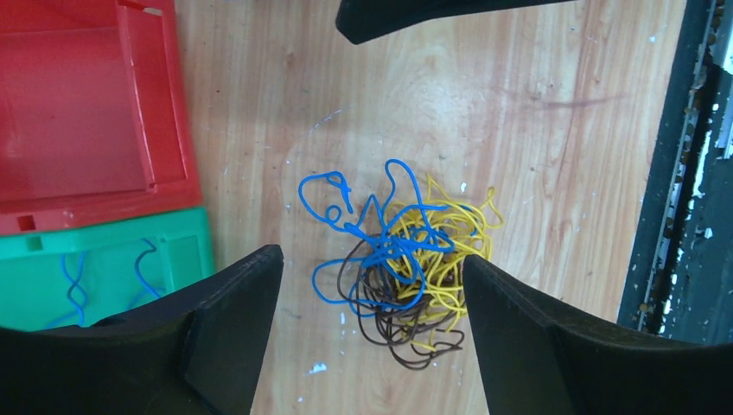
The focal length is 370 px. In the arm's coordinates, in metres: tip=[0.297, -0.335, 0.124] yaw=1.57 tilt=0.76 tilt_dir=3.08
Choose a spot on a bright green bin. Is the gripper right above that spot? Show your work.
Bright green bin: pixel (36, 304)
Where the gripper would land: (364, 220)
Offset right in the image ≈ -0.215 m
Offset up in the image ≈ -0.058 m
Image right, in the arm's axes = (cos(yaw), sin(yaw)) = (cos(1.57), sin(1.57)) = (0.001, 1.000)
Image up, in the arm's axes = (-sin(yaw), cos(yaw)) = (-1.000, 0.001)
Move = offset right × image right + offset up × image up = -0.215 × (0.001, 1.000) + (-0.058) × (-1.000, 0.001) = (0.058, -0.215) m
New position = tip + move = (0.297, -0.335) + (0.058, -0.215) = (0.355, -0.550) m
Length of the move = √(0.058² + (-0.215)²) = 0.223 m
Lined up (within 0.02 m)? 0.223 ≥ 0.02, so no
